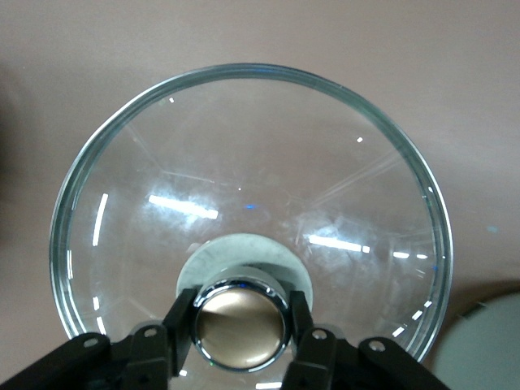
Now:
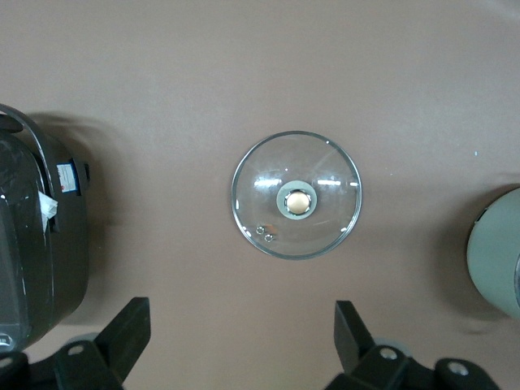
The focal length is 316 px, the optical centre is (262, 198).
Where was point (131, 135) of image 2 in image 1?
[29, 85]
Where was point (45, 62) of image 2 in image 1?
out of view
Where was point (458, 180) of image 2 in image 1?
[455, 257]
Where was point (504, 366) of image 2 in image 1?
out of view
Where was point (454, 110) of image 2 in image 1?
[480, 163]
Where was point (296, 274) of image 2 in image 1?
hidden
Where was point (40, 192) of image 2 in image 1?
out of view
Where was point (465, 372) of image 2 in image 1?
on the gripper
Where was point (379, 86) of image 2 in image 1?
[384, 101]
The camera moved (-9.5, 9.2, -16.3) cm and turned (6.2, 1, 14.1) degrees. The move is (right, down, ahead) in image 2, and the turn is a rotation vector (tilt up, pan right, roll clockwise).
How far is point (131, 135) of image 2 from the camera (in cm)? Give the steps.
In image 1: (29, 85)
Lens distortion: small
With the camera's turn undone = (29, 85) rotated by (-6.2, -1, -14.1) degrees = (9, 180)
Disparity in x = 9 - 131 = -122 px
Pixels from centre = 9 - 262 = -253 px
Depth = (focal length * move right - pixels from centre * move ahead) / disparity = (316 * (-9.5) - (-253) * (-16.3)) / (-122) = (-3002 - 4123.9) / (-122) = -7125.9 / (-122) = 58.4 cm
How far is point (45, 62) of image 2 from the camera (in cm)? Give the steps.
In image 1: out of view, so can't triangulate
Depth by eye ≈ 56.7 cm
